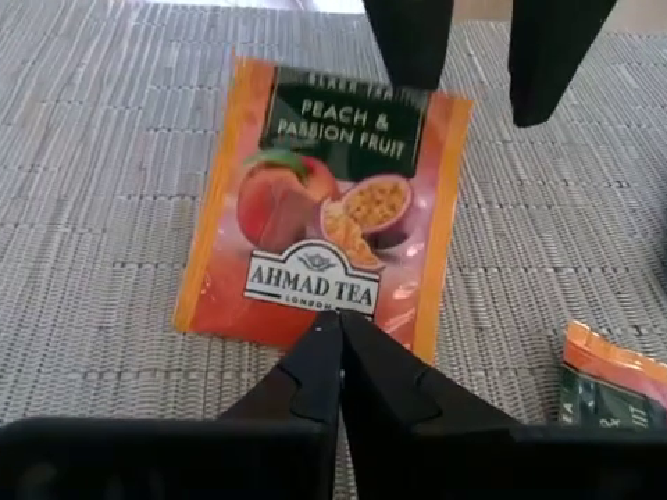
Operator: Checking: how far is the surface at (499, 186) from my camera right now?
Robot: About 19.9 cm.
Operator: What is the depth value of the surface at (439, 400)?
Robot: About 6.5 cm.
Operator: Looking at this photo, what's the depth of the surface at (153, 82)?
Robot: About 21.6 cm.
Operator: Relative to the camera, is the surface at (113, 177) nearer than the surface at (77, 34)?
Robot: Yes.
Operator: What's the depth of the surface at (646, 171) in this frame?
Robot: About 21.7 cm.
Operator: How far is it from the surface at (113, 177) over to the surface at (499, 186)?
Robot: About 16.4 cm.
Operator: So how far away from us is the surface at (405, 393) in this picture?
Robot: About 6.7 cm.
